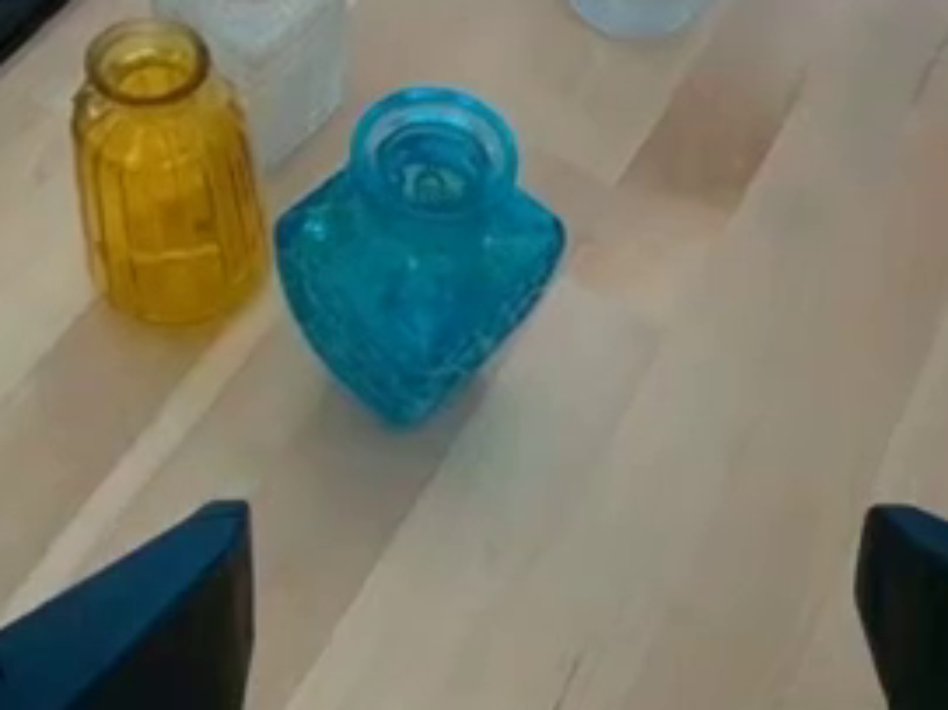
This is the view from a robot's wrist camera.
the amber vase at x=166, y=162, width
5.3 centimetres.
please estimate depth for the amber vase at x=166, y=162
35.1 centimetres.
